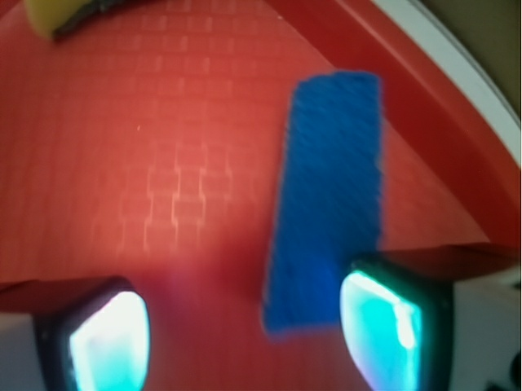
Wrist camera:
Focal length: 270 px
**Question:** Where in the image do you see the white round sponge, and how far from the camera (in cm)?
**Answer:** Not in the image.

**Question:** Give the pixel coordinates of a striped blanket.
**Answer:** No striped blanket in view.

